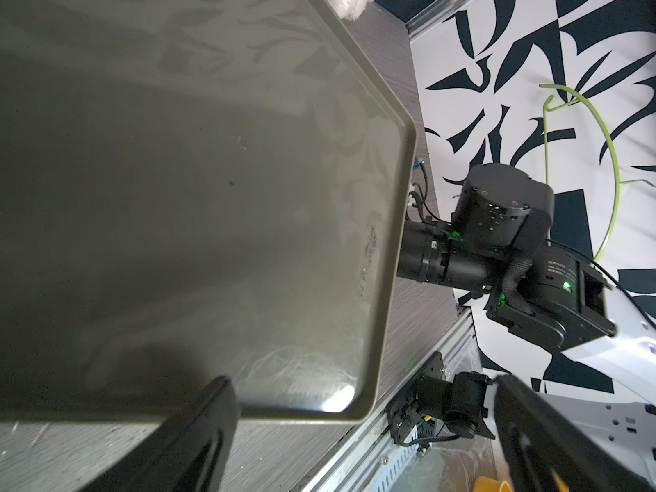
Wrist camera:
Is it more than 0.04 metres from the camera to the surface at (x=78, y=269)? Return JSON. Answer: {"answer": true}
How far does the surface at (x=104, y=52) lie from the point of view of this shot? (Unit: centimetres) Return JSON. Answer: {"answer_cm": 10}
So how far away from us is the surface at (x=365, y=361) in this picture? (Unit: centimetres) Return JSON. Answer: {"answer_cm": 16}
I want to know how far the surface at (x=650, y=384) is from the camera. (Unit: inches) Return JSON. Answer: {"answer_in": 8}
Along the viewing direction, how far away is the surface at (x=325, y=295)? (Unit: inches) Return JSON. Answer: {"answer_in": 6}
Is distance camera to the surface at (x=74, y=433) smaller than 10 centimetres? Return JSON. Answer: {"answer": false}
